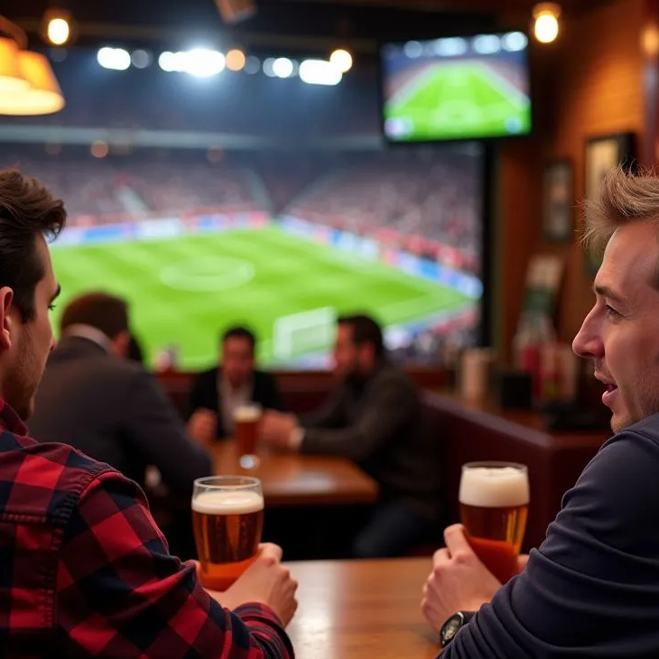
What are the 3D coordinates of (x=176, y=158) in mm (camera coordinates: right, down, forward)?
(-962, -1075, 6435)

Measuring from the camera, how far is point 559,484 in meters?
3.87

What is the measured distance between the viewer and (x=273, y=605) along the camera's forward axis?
155 cm

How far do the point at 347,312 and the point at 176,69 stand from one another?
1.84 metres

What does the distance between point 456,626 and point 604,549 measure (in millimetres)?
452

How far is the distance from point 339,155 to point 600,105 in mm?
1806

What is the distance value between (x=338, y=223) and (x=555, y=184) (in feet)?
4.86

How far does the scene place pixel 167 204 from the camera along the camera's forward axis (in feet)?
21.3

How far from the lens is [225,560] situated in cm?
164

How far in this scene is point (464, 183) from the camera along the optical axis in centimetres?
658

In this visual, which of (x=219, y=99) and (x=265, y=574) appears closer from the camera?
(x=265, y=574)

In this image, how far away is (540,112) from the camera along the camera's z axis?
20.3ft

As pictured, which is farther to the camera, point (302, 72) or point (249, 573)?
point (302, 72)

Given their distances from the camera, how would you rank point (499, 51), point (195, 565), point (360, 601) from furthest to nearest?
point (499, 51) > point (360, 601) > point (195, 565)

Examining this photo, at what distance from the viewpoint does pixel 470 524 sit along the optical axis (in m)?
1.72

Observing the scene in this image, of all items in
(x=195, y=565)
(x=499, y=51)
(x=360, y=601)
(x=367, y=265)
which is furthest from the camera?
(x=367, y=265)

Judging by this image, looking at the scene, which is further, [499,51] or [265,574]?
[499,51]

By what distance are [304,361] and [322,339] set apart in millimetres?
197

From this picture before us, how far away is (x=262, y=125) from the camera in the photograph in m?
6.49

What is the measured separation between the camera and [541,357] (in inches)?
200

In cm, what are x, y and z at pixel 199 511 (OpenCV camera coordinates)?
(-21, 30, 163)

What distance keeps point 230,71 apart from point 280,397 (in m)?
2.26

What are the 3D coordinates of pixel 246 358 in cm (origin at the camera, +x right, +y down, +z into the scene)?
(-41, 15, 506)
